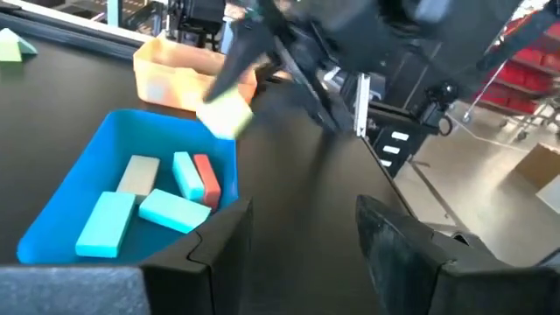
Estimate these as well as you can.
Q1. Find the depth of the spot at <137, 92>. Roughly is fine.
A1. 0.46m

Q2. What's the distance to the spot at <507, 193> from the camera position? Roughly is fine.
A2. 2.78m

Q3. Relative to the camera, is the spot at <458, 156> nearer than the spot at <86, 125>? Return a boolean.
A3. false

Q4. please estimate depth for the spot at <524, 196>
Roughly is fine.
A4. 2.85m

Q5. How far is the spot at <86, 125> away from the spot at <458, 156>? Roughly is fine.
A5. 3.62m

